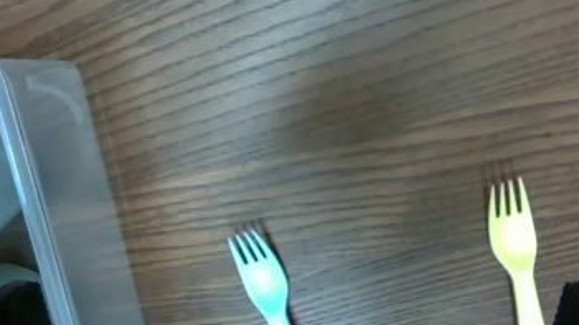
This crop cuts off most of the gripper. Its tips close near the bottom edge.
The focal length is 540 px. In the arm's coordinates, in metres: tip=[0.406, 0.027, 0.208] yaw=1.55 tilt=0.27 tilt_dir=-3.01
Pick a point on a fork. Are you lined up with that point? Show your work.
Fork: pixel (266, 282)
Where the gripper would land: (310, 119)
Offset right in the picture: about -0.024 m
Offset up in the picture: about -0.097 m
Picture right, in the arm's axes = (cos(yaw), sin(yaw)) = (cos(1.55), sin(1.55)) = (0.021, 1.000)
Picture up, in the arm's axes = (-sin(yaw), cos(yaw)) = (-1.000, 0.021)
Move = offset right * picture right + offset up * picture up = -0.024 * (0.021, 1.000) + (-0.097) * (-1.000, 0.021) = (0.096, -0.026) m
Target = tip + move = (0.406, 0.027) + (0.096, -0.026) = (0.502, 0.001) m
Distance to move = sqrt(0.096^2 + (-0.026)^2) = 0.099 m
Lined up (within 0.02 m)? 0.099 >= 0.02, so no
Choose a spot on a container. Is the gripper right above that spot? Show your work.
Container: pixel (50, 137)
Where the gripper would land: (310, 119)
Offset right in the picture: about -0.123 m
Offset up in the picture: about -0.002 m
Picture right, in the arm's axes = (cos(yaw), sin(yaw)) = (cos(1.55), sin(1.55)) = (0.021, 1.000)
Picture up, in the arm's axes = (-sin(yaw), cos(yaw)) = (-1.000, 0.021)
Move = offset right * picture right + offset up * picture up = -0.123 * (0.021, 1.000) + (-0.002) * (-1.000, 0.021) = (-0.001, -0.123) m
Target = tip + move = (0.406, 0.027) + (-0.001, -0.123) = (0.405, -0.096) m
Distance to move = sqrt((-0.001)^2 + (-0.123)^2) = 0.123 m
Lined up (within 0.02 m)? 0.123 >= 0.02, so no
